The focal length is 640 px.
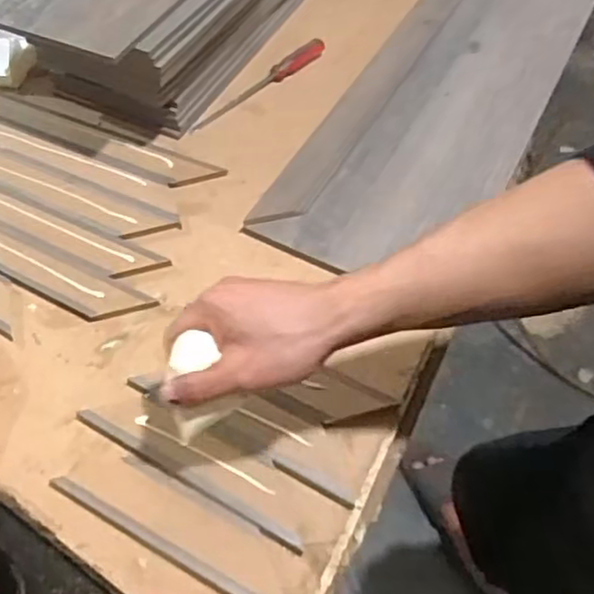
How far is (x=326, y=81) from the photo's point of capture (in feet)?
2.626

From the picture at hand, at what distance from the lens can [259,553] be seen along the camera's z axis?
481 millimetres

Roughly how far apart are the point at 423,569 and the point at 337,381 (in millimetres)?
925

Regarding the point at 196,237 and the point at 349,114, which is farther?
the point at 349,114

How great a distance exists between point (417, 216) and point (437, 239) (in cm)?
23.1

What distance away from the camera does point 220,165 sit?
0.688m

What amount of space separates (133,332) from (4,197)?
22.6cm

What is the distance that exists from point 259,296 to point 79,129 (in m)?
0.405

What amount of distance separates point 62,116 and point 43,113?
2.5 centimetres

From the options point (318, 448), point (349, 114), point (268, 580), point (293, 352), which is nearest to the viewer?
point (293, 352)

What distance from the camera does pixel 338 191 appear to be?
666 mm

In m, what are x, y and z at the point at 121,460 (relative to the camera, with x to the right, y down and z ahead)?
(-0.135, 0.121, 0.495)

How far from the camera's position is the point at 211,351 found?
1.437 ft

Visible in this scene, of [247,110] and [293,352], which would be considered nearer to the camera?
[293,352]

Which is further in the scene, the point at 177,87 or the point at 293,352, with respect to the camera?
the point at 177,87

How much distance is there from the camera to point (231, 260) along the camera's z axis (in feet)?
2.057

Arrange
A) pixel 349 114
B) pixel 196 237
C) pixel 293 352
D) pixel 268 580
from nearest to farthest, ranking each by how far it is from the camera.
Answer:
pixel 293 352 → pixel 268 580 → pixel 196 237 → pixel 349 114

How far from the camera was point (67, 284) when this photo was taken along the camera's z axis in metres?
0.586

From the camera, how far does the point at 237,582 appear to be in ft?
1.539

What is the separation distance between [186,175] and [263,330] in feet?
1.003

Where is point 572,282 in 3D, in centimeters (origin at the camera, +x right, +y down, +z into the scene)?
(14.8, -1.4, 41.1)

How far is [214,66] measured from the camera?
74.1 centimetres

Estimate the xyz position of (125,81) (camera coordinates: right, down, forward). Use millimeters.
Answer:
(-174, -219, 610)
